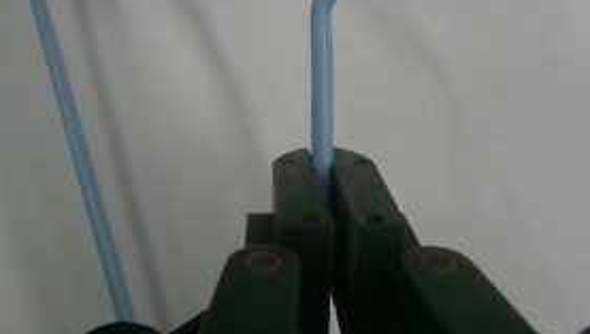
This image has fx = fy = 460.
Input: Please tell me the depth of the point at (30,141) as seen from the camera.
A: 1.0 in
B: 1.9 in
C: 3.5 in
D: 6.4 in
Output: D
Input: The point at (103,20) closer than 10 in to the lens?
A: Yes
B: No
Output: A
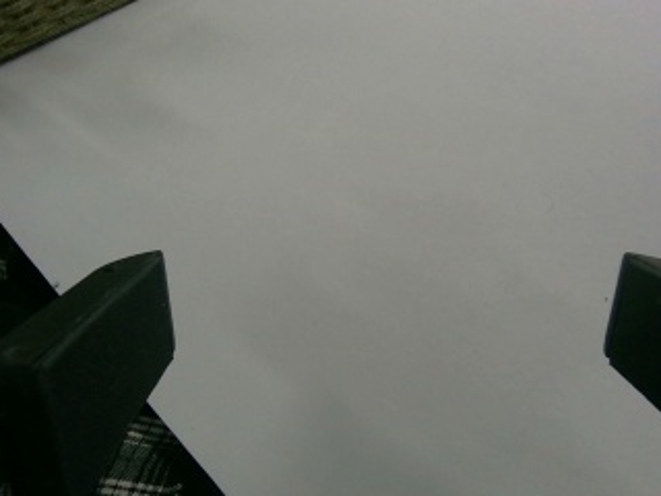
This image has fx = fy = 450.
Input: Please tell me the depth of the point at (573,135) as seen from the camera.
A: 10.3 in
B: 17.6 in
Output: A
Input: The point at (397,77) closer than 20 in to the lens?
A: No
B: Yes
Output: B
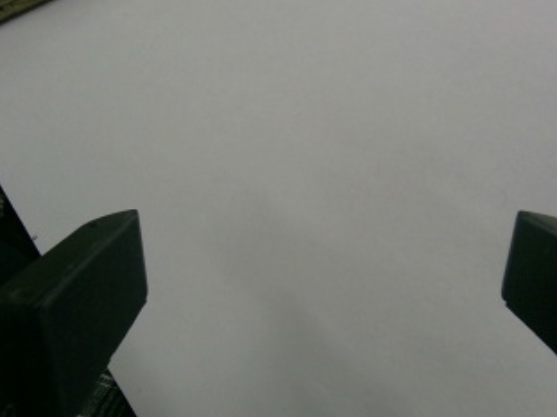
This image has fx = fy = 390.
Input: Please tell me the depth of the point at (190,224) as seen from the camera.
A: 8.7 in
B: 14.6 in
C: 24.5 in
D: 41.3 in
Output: A
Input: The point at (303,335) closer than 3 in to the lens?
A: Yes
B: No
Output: B
